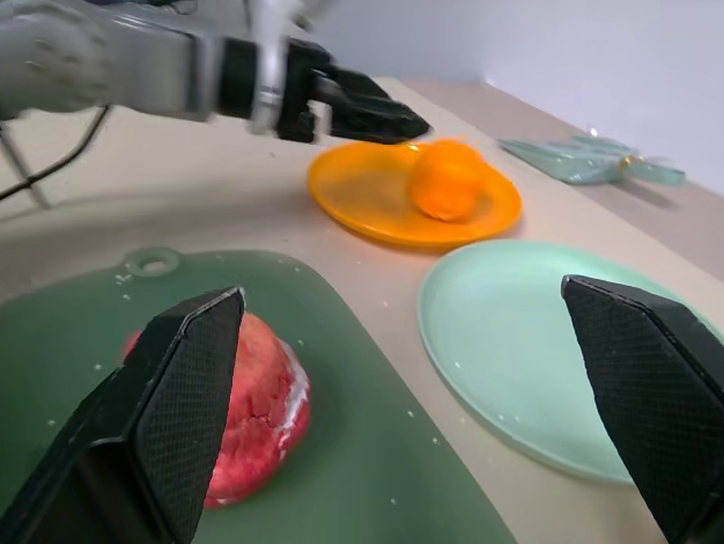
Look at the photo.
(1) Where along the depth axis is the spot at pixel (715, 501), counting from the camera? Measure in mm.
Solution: The distance between the lens and the spot at pixel (715, 501) is 60 millimetres.
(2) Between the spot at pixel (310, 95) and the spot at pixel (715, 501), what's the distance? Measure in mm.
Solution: The vector from the spot at pixel (310, 95) to the spot at pixel (715, 501) has a length of 285 millimetres.
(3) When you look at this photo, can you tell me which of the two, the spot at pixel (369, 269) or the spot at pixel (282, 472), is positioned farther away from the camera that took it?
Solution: Comparing the spot at pixel (282, 472) and the spot at pixel (369, 269), the more distant object is the spot at pixel (369, 269).
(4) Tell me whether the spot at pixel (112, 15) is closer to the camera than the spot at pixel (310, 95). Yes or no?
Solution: Yes.
